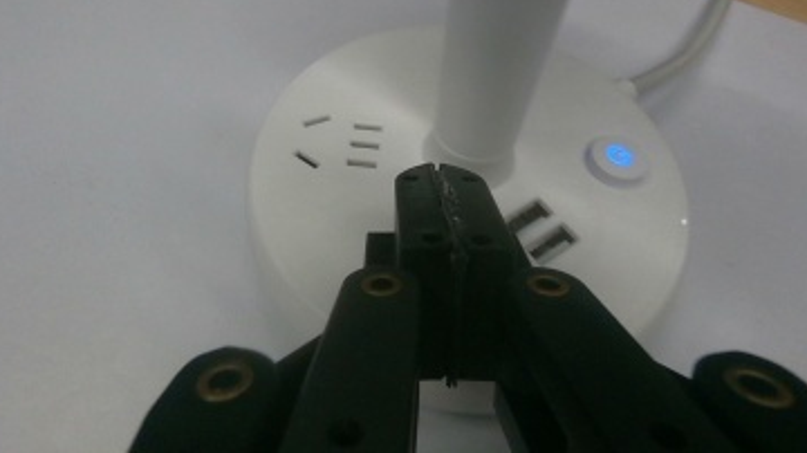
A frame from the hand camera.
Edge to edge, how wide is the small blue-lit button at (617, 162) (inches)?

0.6 inches

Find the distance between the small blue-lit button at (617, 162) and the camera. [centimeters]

12.7 centimeters

